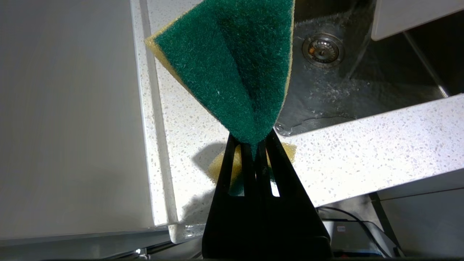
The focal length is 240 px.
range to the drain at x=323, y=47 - 0.67 meters
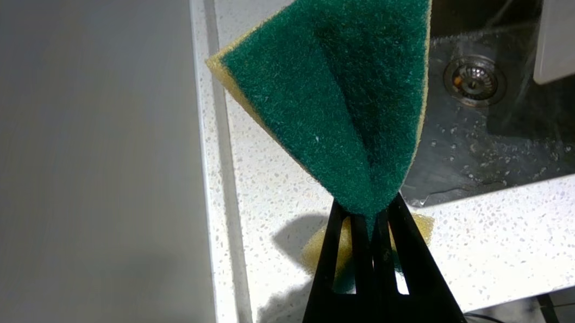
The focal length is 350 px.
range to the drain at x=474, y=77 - 0.67 meters
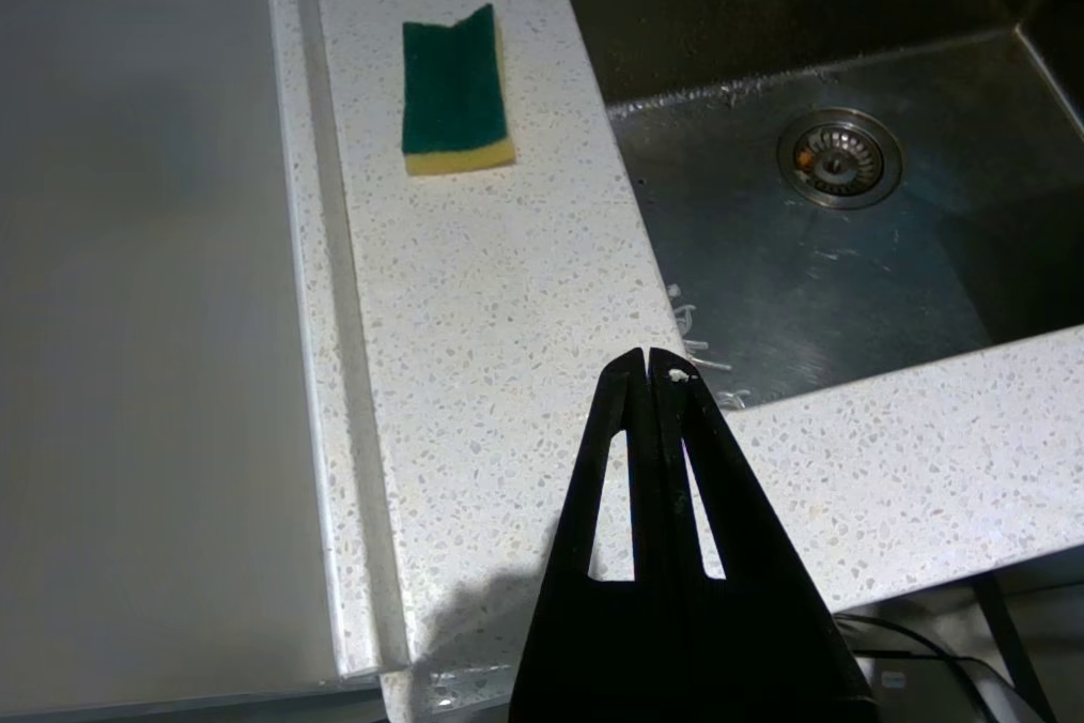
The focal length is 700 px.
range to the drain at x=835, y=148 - 0.67 meters
